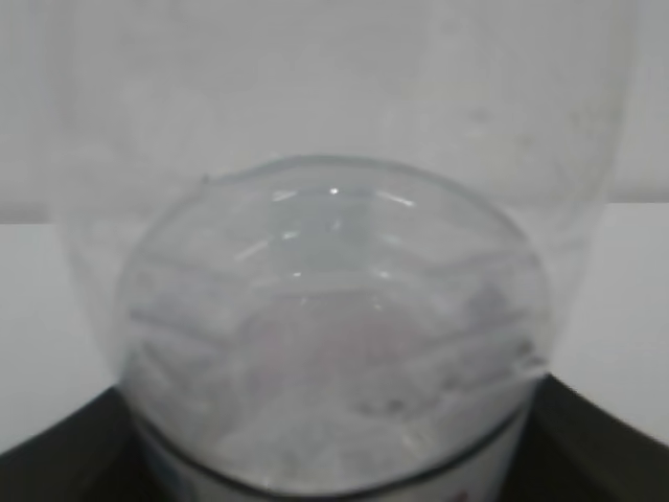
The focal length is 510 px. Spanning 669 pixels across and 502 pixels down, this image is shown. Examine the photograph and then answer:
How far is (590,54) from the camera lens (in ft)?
0.911

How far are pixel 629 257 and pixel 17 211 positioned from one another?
1.145 ft

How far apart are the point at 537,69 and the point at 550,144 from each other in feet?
0.155

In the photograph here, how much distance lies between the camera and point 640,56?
0.277m

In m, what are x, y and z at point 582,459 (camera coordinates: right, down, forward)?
(0.033, 0.030, 0.069)

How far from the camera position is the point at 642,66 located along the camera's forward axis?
0.917 feet

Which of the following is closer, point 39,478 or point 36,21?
point 39,478

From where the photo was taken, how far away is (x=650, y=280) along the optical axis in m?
0.240

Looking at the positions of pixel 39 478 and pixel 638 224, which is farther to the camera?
pixel 638 224

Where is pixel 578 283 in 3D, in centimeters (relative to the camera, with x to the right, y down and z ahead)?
(11.2, 2.4, 24.0)

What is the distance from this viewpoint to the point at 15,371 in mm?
208

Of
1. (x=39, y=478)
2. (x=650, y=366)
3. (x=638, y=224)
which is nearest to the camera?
(x=39, y=478)

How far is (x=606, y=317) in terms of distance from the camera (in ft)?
0.727

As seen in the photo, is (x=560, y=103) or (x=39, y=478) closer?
(x=39, y=478)

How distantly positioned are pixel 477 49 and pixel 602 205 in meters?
0.116

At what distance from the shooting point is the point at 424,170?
0.327 m

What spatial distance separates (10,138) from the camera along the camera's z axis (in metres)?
0.298

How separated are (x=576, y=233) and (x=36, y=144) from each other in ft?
1.020

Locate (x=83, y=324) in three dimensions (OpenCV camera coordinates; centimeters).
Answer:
(-11.2, 4.1, 22.9)

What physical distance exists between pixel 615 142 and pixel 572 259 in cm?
9.2

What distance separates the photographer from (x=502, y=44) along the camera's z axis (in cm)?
27.8

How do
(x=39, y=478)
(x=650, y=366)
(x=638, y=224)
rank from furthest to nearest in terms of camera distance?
(x=638, y=224) > (x=650, y=366) > (x=39, y=478)

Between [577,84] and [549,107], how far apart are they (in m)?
0.018
